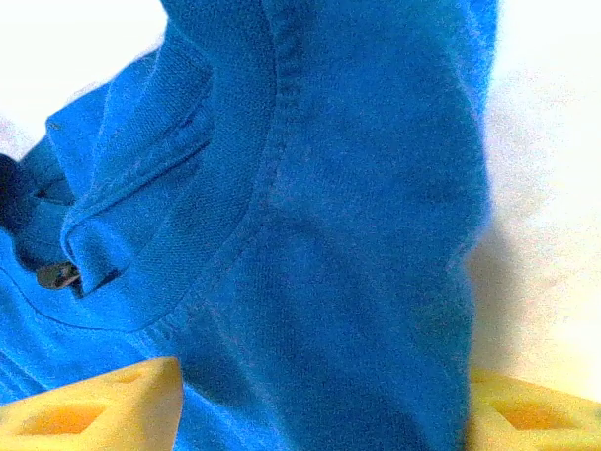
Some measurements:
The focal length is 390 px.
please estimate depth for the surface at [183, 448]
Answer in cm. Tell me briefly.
Approximately 11.5 centimeters.
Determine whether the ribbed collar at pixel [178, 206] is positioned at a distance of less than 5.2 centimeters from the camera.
no
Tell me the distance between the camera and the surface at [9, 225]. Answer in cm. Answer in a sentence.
I'd say 14.7 centimeters.
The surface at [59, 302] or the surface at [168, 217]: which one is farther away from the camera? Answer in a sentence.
It's the surface at [59, 302].
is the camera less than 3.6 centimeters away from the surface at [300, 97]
no
